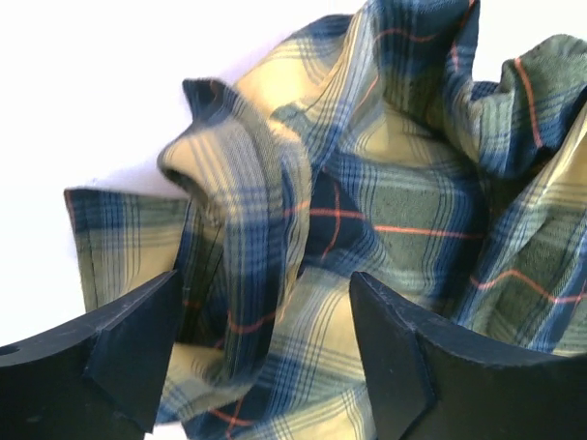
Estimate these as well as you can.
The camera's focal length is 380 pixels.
How far ahead of the fingertips is the plaid cloth at <358, 154>, measured along the gripper's pointing direction? Measure in centimeters. Just the number.
7.1
how much left or right till im lined up with the plaid cloth at <358, 154>
Measure in centimeters.
right 4.6
